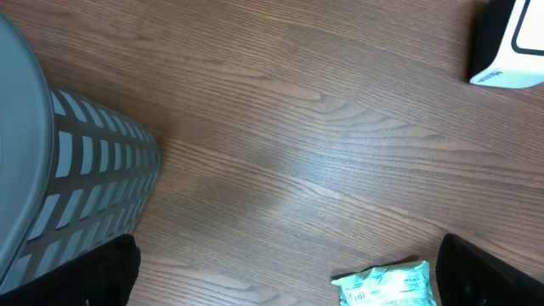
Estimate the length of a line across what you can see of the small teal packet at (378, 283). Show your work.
True size ≈ 12.6 cm
Opposite edges: (332, 283), (429, 283)
Size in the image = 429 - 332 = 97 px
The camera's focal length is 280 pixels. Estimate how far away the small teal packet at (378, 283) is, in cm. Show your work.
Distance from the camera = focal length · true size / size in the image = 280 · 12.6 / 97 = 36.4 cm
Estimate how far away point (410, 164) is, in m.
0.389
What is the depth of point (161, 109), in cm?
38.4
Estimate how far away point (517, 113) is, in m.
0.394
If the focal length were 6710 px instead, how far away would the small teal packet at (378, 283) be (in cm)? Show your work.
Distance from the camera = focal length · true size / size in the image = 6710 · 12.6 / 97 = 871.6 cm
